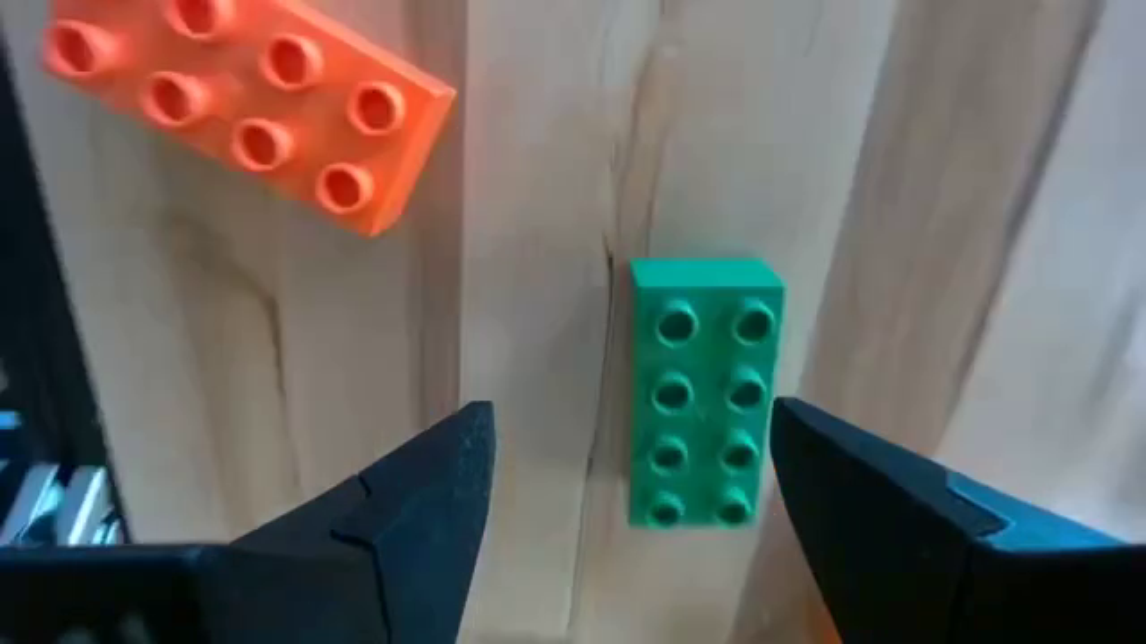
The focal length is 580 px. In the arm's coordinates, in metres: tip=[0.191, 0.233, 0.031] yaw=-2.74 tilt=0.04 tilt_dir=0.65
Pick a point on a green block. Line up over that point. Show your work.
Green block: at (704, 415)
Going straight down, the gripper lands at: (635, 370)
Offset right in the image ≈ 0.016 m
Offset up in the image ≈ -0.011 m
Image right, in the arm's axes = (cos(yaw), sin(yaw)) = (cos(-2.74), sin(-2.74)) = (-0.920, -0.391)
Image up, in the arm's axes = (-sin(yaw), cos(yaw)) = (0.391, -0.920)
Move = offset right × image right + offset up × image up = 0.016 × (-0.920, -0.391) + (-0.011) × (0.391, -0.920) = (-0.019, 0.004) m
Goal = tip + move = (0.191, 0.233) + (-0.019, 0.004) = (0.172, 0.237) m
Length of the move = √((-0.019)² + 0.004²) = 0.019 m
Lined up before the move (within 0.02 m)? 0.019 < 0.02, so yes
